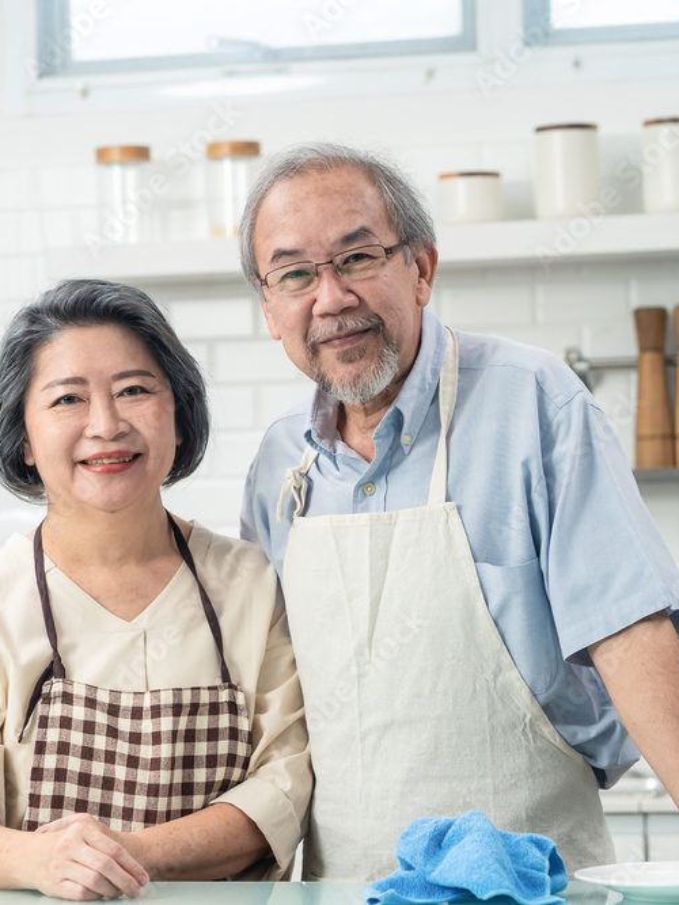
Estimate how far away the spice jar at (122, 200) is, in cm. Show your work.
Endpoints: (122, 145), (122, 243)
Physical size: about 25.5 cm
Apparent size = 243 - 145 = 98 px
Focal length: about 1340 px
Depth = focal length * physical size / apparent size = 1340 * 25.5 / 98 = 348.7 cm
